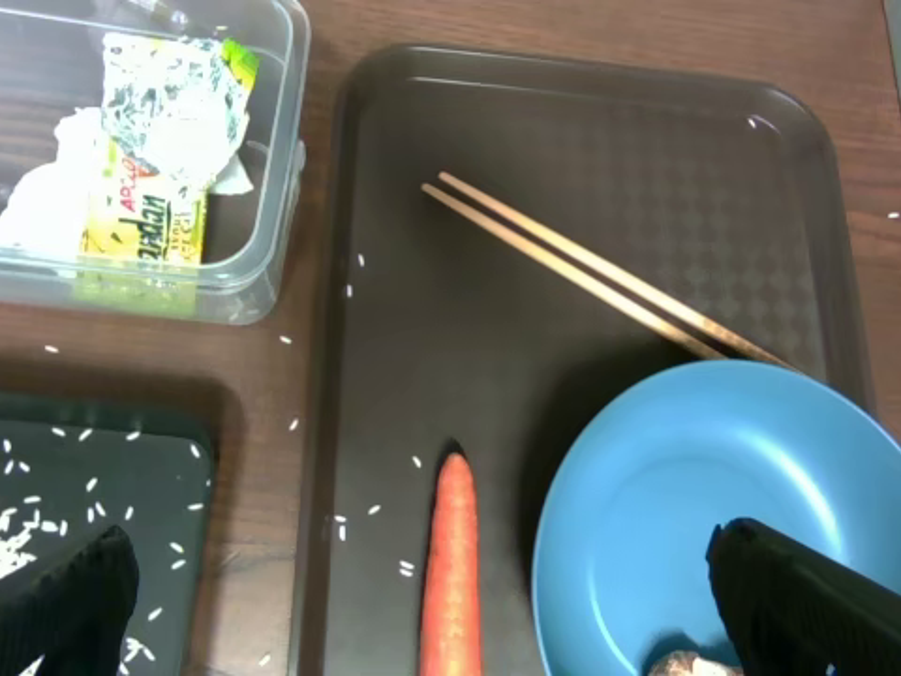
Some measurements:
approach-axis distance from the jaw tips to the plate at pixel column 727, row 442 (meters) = 0.188
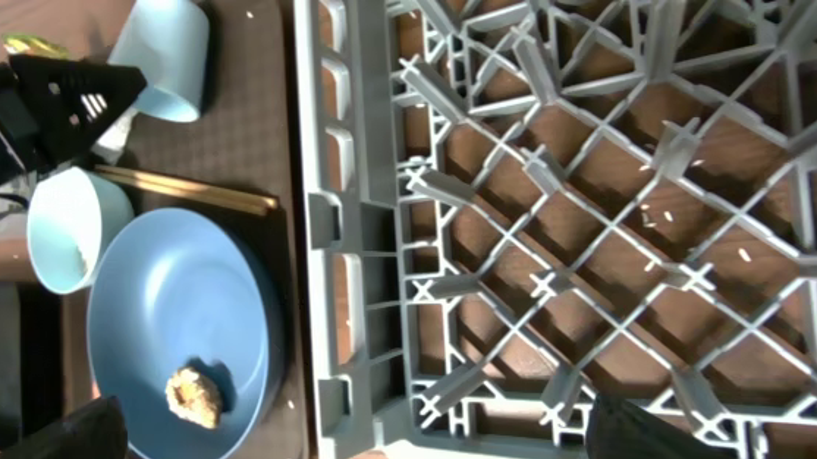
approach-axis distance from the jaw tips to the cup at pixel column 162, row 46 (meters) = 0.334
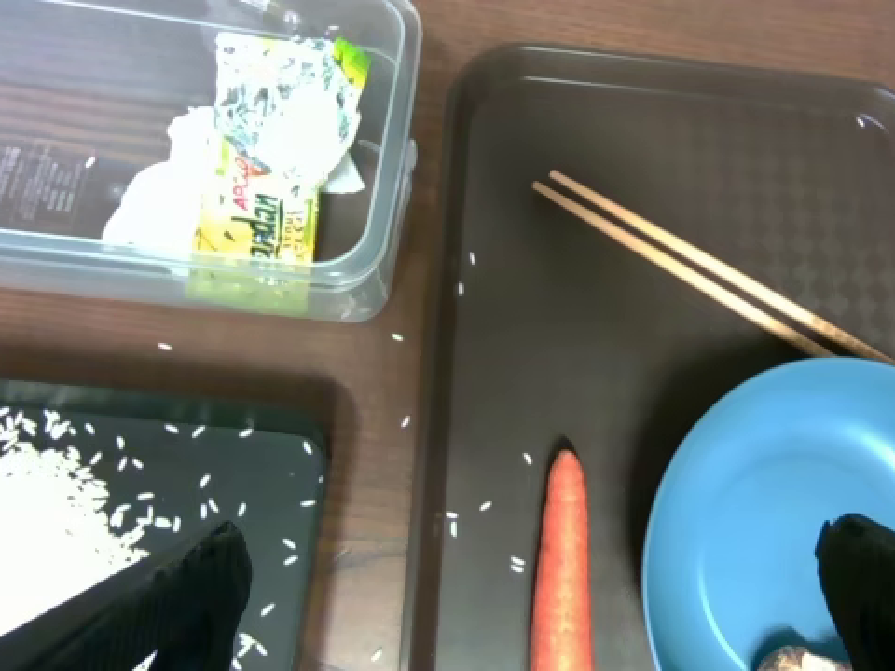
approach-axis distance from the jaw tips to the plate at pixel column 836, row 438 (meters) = 0.187
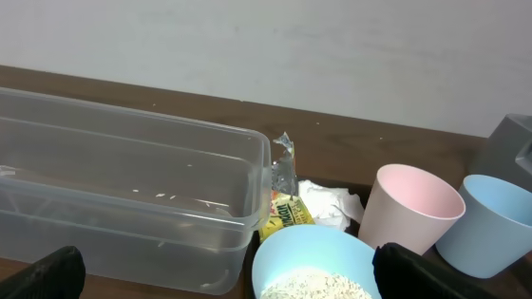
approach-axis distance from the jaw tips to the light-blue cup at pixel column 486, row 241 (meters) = 0.144
